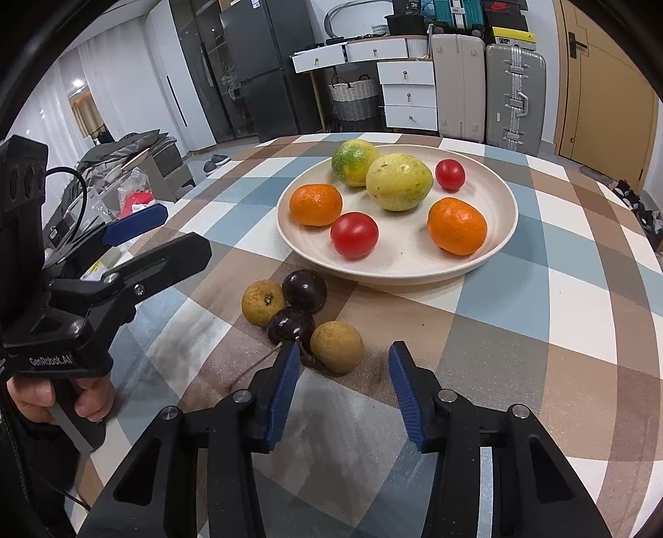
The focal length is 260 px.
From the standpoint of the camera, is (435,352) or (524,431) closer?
(524,431)

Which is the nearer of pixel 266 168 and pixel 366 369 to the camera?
pixel 366 369

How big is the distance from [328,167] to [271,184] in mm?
88

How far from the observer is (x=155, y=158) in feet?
3.56

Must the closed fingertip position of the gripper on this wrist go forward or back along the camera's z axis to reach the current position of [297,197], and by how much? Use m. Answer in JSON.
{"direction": "forward", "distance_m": 0.043}

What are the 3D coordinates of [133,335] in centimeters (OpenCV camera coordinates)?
(-19.0, 4.5, 16.8)

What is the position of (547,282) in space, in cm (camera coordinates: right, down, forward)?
(13.4, -0.3, 12.7)

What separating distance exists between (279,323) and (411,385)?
0.07 metres

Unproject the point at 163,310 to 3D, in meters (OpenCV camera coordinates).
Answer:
(-0.156, 0.021, 0.179)

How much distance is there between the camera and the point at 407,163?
15.6 centimetres

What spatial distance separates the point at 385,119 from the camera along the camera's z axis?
1484 mm

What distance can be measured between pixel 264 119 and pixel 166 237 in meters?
1.99

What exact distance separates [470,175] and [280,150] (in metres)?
0.31

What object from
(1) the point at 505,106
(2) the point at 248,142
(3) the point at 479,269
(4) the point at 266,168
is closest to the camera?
(3) the point at 479,269

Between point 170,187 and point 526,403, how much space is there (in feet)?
5.92

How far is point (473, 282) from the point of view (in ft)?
0.46

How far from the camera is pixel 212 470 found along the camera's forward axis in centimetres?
4.4

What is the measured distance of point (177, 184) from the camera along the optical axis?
1.30 m

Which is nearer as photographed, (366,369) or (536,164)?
(366,369)

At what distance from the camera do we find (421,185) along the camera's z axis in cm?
15.9

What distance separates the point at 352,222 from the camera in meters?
0.15

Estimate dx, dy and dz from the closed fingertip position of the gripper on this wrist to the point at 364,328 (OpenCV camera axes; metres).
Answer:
(0.010, -0.014, 0.007)

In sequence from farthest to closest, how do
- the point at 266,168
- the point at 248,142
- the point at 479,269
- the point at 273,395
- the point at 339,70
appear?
the point at 248,142
the point at 339,70
the point at 266,168
the point at 479,269
the point at 273,395

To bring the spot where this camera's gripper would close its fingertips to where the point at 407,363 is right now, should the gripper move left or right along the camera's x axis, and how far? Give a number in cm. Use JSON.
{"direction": "right", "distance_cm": 2.4}

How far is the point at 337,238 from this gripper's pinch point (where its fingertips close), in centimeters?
7.1

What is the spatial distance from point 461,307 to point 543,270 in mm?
73

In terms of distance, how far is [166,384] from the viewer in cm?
13.2
